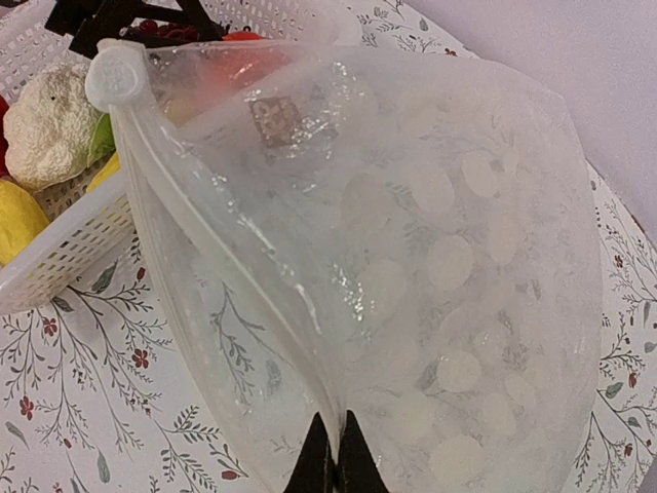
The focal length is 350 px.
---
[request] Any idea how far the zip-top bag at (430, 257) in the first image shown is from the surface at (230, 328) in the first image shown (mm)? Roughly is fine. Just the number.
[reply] 151
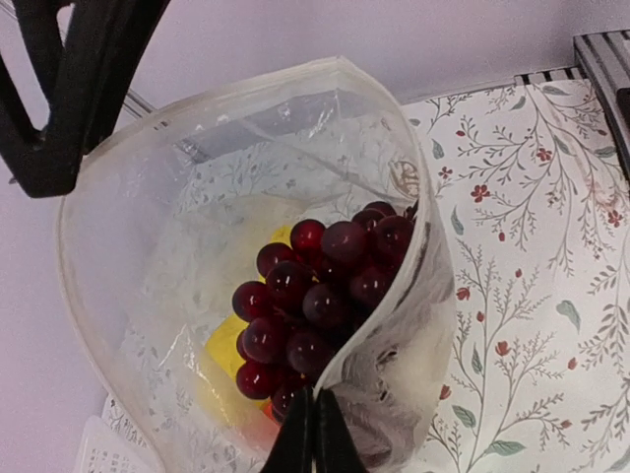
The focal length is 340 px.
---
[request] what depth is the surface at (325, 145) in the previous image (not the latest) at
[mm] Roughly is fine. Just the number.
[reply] 259
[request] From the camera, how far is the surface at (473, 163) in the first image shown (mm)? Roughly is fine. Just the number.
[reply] 289
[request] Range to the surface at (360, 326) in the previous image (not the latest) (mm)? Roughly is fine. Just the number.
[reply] 232
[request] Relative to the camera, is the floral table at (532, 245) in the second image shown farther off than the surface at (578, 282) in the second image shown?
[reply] Yes
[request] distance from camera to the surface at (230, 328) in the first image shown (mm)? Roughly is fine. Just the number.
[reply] 221
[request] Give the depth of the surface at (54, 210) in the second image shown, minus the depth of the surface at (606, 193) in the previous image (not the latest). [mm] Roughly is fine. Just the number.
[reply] 150
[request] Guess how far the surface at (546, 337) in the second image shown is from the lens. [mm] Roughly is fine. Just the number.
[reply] 198
